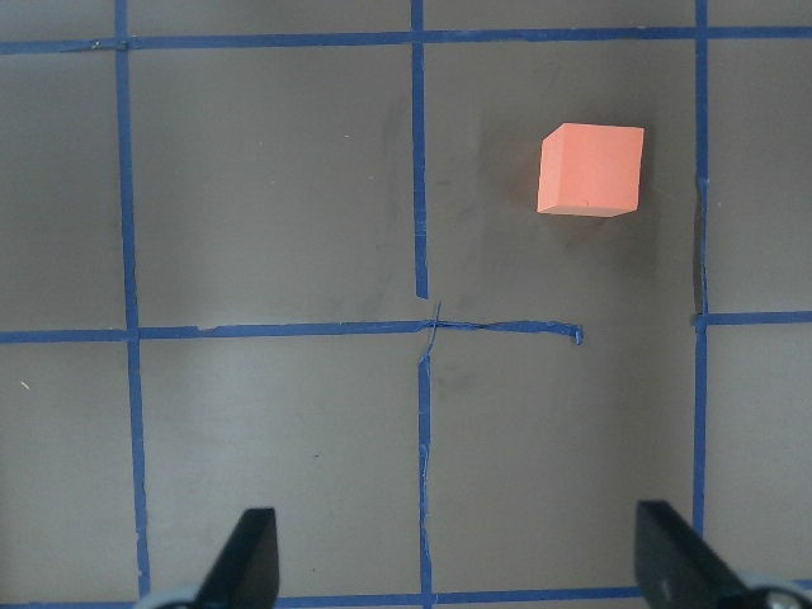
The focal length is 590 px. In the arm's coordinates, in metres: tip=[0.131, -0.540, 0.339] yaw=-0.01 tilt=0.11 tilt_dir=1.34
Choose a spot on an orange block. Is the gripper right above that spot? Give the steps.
Orange block: at (590, 161)
Going straight down, the gripper lands at: (417, 375)
Offset right in the image ≈ 0.128 m
Offset up in the image ≈ 0.161 m
Image right, in the arm's axes = (cos(yaw), sin(yaw)) = (cos(-0.01), sin(-0.01)) = (1.000, -0.010)
Image up, in the arm's axes = (-sin(yaw), cos(yaw)) = (0.010, 1.000)
Move = offset right · image right + offset up · image up = 0.128 · (1.000, -0.010) + 0.161 · (0.010, 1.000) = (0.130, 0.160) m
New position = tip + move = (0.131, -0.540) + (0.130, 0.160) = (0.261, -0.380) m
Distance to move = √(0.130² + 0.160²) = 0.206 m
Lined up (within 0.02 m)? 0.206 ≥ 0.02, so no
